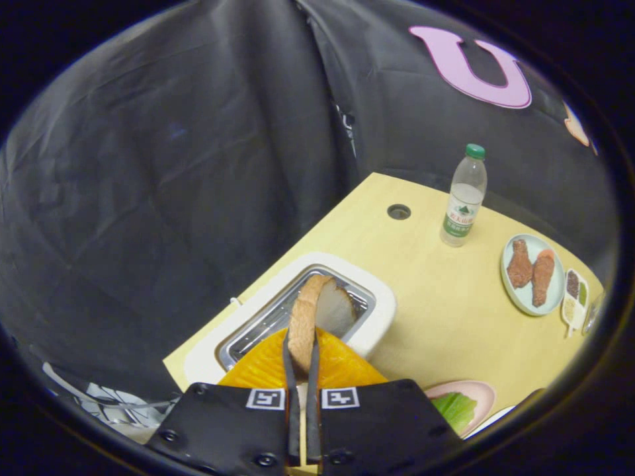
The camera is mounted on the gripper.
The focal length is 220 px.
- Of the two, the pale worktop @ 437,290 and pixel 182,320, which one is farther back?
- It would be pixel 182,320.
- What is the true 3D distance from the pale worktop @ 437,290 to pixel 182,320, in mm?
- approx 681 mm
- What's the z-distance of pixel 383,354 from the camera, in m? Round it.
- Roughly 0.26 m.
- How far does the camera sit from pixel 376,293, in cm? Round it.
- Around 17 cm.
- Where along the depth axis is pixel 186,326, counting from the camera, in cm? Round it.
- About 54 cm from the camera.
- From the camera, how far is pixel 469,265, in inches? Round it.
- It's roughly 13 in from the lens.
